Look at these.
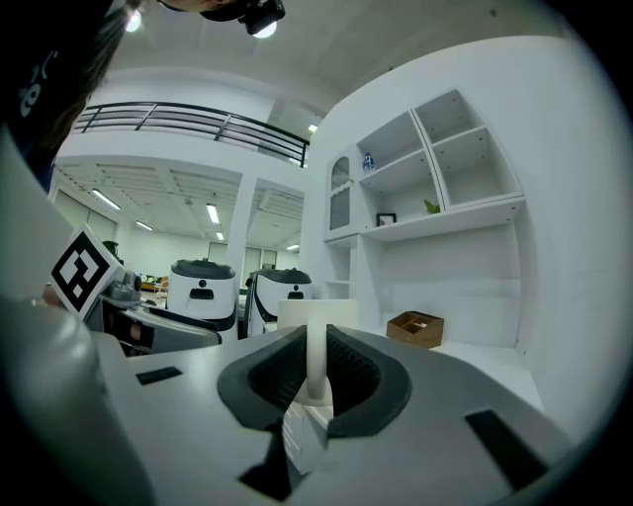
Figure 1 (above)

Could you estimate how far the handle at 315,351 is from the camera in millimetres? Close to 98mm.
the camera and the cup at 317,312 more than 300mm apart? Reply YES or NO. NO
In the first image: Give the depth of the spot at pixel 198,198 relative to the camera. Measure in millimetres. Depth: 2615mm.
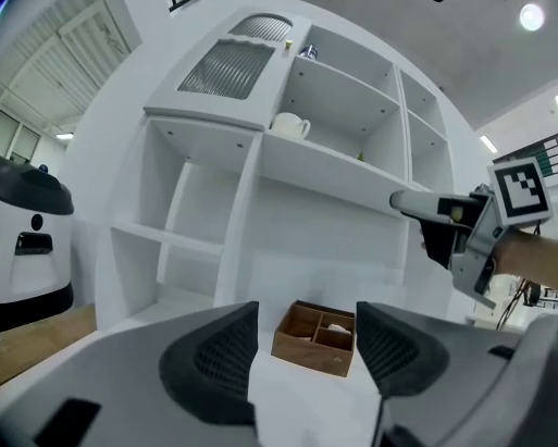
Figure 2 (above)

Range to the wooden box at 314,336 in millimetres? About 339mm.
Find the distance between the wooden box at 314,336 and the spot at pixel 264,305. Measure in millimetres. 208mm
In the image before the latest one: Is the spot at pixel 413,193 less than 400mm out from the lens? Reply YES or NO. NO
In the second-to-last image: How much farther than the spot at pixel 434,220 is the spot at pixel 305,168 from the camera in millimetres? By about 1793mm.
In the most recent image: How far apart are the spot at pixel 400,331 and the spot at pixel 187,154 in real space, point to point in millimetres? About 577mm.
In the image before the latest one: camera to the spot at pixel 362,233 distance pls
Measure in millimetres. Its depth is about 743mm.
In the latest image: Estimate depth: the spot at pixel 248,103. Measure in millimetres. Maybe 310mm.
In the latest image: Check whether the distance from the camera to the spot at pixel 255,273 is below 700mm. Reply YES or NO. YES
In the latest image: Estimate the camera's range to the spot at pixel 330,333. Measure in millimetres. Maybe 354mm.
